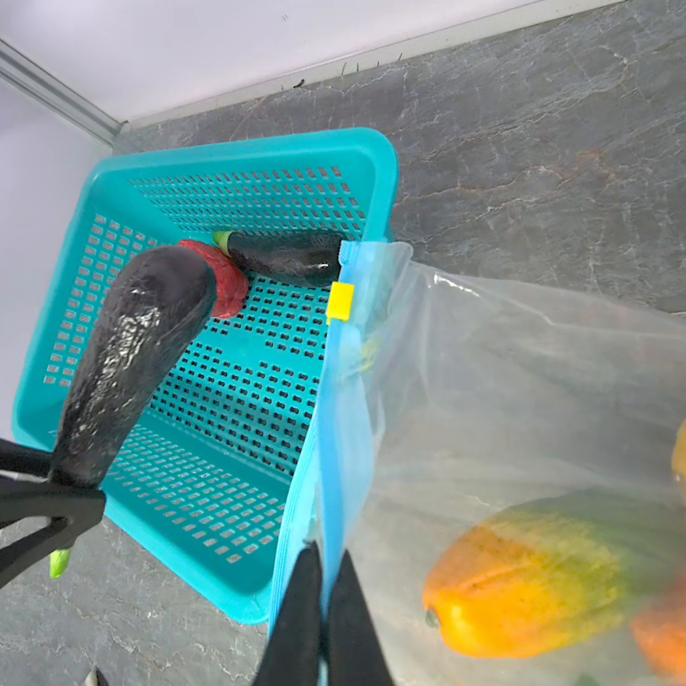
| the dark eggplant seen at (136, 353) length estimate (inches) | 4.4 |
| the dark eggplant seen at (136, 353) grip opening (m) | 0.035 |
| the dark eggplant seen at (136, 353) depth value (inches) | 7.0 |
